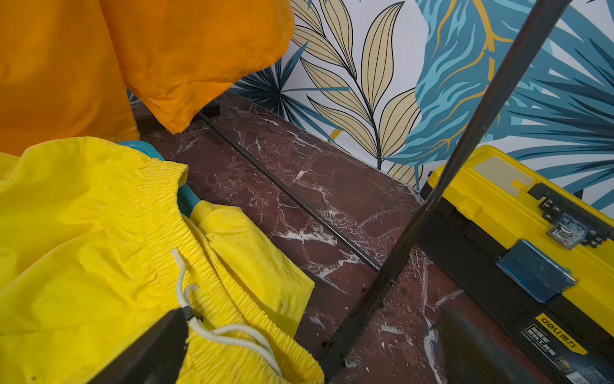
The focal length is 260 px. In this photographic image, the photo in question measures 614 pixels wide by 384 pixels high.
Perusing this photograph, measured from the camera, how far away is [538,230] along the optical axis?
1.113ft

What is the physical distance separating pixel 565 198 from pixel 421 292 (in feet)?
0.855

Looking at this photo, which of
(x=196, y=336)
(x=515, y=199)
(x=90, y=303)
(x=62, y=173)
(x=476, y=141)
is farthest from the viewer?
(x=515, y=199)

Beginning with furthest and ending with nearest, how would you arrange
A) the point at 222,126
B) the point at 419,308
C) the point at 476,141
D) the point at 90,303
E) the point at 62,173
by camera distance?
the point at 222,126
the point at 419,308
the point at 62,173
the point at 90,303
the point at 476,141

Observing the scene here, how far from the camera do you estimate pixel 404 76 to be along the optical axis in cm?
56.3

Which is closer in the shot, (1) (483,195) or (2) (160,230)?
(2) (160,230)

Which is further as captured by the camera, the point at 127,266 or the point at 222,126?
the point at 222,126

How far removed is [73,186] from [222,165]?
27.5 centimetres

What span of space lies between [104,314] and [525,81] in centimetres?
70.4

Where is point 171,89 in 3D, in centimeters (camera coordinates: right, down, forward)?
(-21.7, -15.4, 40.5)

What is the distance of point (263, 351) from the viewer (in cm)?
21.0

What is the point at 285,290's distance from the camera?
0.283 m

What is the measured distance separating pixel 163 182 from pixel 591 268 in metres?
0.514

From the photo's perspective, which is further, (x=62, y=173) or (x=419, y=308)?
(x=419, y=308)

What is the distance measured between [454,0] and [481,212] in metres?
0.373

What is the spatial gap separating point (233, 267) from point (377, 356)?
0.238 m

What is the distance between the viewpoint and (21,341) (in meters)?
0.209

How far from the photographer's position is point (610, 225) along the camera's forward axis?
0.371m

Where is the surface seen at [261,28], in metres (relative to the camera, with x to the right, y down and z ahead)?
(-0.067, -0.224, 0.363)

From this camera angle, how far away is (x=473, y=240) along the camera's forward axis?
40.3 cm

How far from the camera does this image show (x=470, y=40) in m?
0.475

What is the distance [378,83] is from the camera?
598 mm

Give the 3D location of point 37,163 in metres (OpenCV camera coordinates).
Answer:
(-0.299, -0.030, 0.286)
